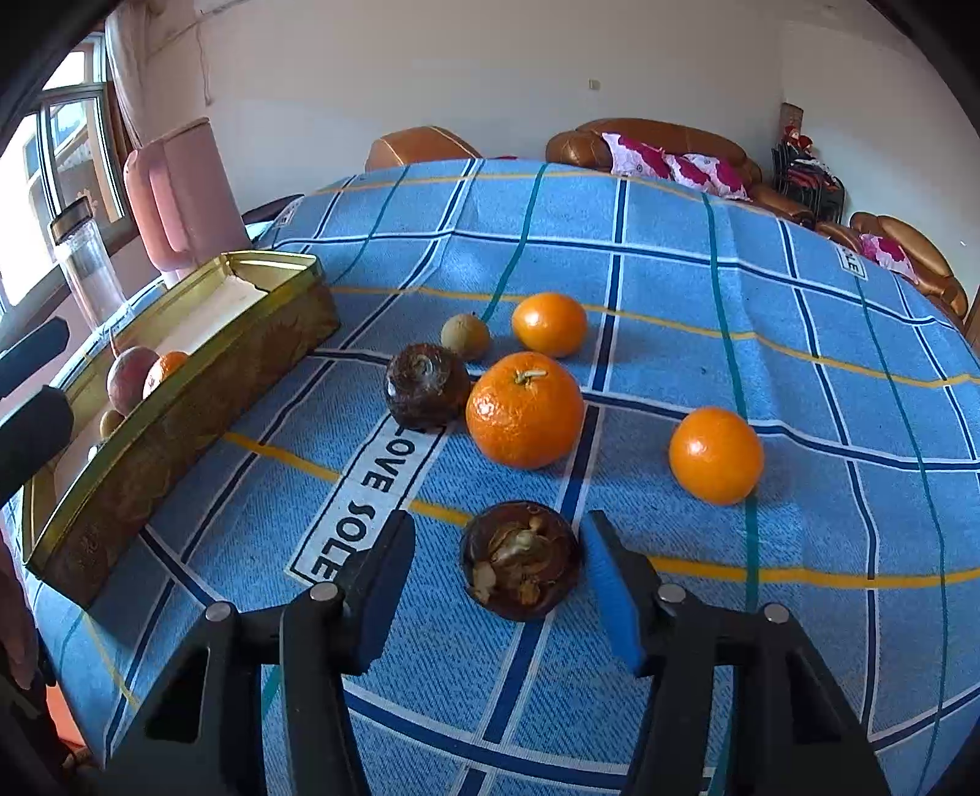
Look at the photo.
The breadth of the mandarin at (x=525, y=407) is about 4.4 cm.
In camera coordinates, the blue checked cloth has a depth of 22.3 cm.
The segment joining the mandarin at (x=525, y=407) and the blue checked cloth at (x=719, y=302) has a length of 19.2 cm.
